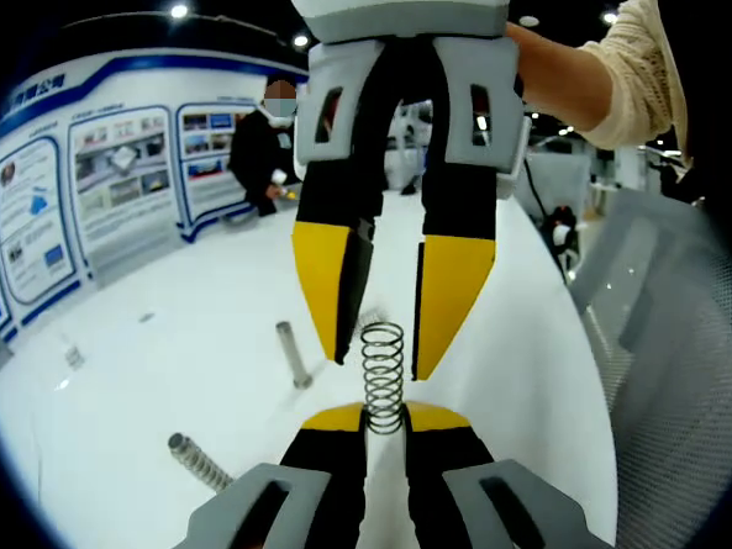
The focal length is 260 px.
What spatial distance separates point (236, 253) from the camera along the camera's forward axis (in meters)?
0.625

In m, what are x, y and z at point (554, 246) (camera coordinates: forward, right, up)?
(0.796, 0.706, 0.111)

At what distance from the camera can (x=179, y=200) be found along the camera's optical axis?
168.1 centimetres

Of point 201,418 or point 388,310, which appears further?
point 388,310

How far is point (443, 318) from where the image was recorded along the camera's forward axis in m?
0.070

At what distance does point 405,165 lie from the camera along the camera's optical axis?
7.600 ft

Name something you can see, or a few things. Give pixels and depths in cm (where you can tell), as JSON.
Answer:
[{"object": "spring", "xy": [383, 370]}, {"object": "bare pin", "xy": [294, 354], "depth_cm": 17.7}]

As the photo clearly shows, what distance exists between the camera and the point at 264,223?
1.020m

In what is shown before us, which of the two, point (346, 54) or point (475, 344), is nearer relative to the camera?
point (346, 54)

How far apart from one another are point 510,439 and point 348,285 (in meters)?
0.140

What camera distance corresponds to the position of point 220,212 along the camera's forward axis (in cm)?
206.3

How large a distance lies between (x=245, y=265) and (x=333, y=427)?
19.63 inches

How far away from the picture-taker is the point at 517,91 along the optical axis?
0.208ft

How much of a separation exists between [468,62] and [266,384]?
243mm

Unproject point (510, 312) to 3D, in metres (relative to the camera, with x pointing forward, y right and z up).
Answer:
(0.246, 0.153, -0.040)

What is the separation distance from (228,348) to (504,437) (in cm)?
26.3

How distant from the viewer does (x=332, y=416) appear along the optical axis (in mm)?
85

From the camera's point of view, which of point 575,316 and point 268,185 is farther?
point 268,185
